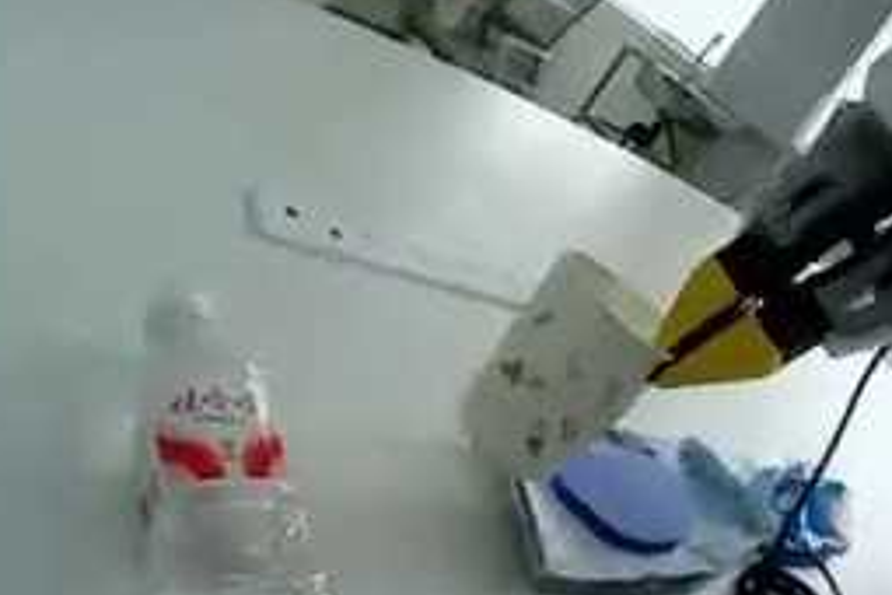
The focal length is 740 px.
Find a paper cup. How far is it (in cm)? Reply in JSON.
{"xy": [568, 372], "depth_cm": 27.7}
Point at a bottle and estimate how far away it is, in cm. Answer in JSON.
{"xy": [239, 589], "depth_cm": 21.2}
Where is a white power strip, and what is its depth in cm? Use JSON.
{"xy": [281, 215], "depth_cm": 47.4}
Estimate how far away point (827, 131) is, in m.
0.25
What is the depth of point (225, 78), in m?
0.59
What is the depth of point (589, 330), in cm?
27.1
